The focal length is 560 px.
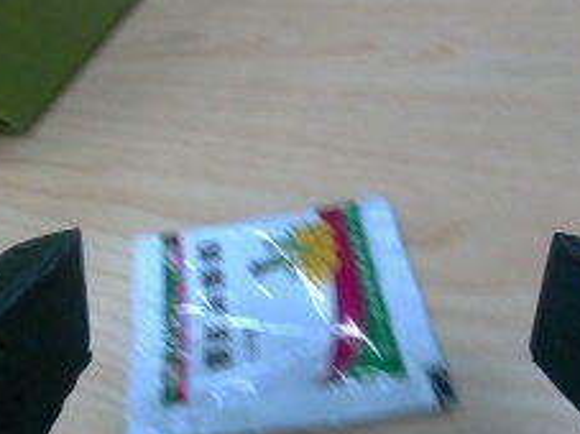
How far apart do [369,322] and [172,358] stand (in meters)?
0.055

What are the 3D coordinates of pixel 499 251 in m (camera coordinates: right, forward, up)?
(0.063, 0.173, -0.011)

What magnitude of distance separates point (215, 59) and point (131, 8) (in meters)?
0.075

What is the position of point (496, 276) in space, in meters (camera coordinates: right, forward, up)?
(0.061, 0.167, -0.018)

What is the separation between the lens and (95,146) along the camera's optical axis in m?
0.222

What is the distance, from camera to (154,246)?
0.580ft

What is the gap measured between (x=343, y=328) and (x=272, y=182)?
6.7cm

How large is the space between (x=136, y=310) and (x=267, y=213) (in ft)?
0.181

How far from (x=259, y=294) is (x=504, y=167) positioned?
98mm

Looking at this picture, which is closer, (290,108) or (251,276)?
(251,276)

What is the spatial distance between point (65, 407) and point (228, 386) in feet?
0.156

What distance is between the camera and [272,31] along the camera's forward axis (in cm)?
26.6

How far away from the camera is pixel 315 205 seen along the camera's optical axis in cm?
19.1

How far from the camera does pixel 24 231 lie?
195 mm

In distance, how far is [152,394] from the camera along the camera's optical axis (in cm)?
14.3

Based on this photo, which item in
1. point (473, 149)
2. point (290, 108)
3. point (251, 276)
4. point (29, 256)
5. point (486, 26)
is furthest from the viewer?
point (486, 26)

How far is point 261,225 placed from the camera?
175 millimetres

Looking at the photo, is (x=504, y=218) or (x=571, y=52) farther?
(x=571, y=52)

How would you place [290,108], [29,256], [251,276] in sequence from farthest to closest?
[290,108]
[251,276]
[29,256]

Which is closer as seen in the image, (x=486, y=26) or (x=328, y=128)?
(x=328, y=128)

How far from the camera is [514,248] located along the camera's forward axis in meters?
0.173

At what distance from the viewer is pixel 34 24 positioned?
0.224 metres

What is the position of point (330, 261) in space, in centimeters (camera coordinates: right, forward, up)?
(1.2, 16.7, -1.3)
